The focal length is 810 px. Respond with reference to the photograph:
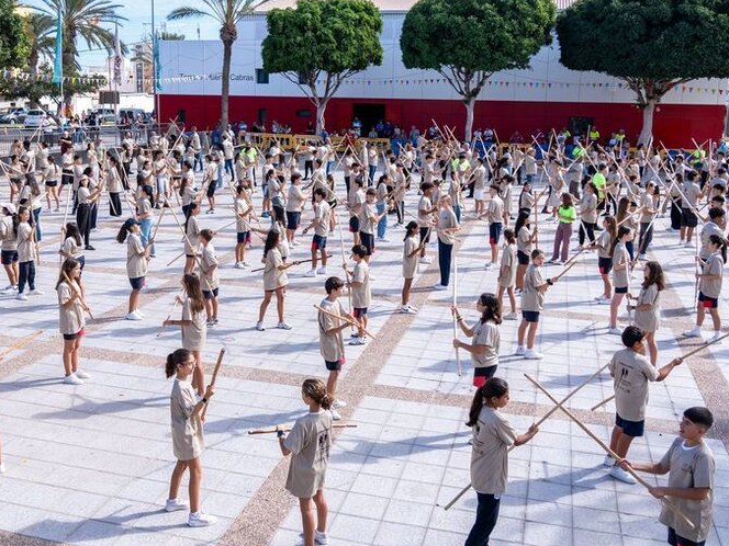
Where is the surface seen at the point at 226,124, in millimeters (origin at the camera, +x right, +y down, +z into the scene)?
(-7475, -8064, 43018)

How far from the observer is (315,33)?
37.7 m

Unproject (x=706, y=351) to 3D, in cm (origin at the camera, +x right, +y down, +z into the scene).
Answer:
(492, 112, 1210)

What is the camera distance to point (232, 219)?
858 inches

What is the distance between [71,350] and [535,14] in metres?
30.9

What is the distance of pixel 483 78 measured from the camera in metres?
38.2

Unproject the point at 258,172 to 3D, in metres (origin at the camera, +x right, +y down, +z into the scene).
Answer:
(-4.22, -4.00, 31.72)

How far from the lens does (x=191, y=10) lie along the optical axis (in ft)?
127

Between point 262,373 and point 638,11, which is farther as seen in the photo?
point 638,11

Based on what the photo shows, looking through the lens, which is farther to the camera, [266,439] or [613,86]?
[613,86]

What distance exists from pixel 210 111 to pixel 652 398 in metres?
41.5

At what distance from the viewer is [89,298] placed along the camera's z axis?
1368cm

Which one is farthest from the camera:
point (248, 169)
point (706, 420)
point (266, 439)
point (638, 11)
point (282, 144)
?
point (282, 144)

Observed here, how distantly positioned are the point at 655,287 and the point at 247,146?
1881cm

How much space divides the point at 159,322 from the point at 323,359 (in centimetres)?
368

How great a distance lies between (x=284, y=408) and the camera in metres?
9.41

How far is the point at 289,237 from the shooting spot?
671 inches

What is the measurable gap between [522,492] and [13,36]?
135ft

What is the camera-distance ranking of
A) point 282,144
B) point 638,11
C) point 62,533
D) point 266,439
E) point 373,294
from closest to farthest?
1. point 62,533
2. point 266,439
3. point 373,294
4. point 638,11
5. point 282,144

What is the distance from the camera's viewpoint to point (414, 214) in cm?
2275

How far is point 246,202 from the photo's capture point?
51.4ft

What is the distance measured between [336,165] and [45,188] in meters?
12.4

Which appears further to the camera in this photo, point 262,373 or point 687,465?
point 262,373
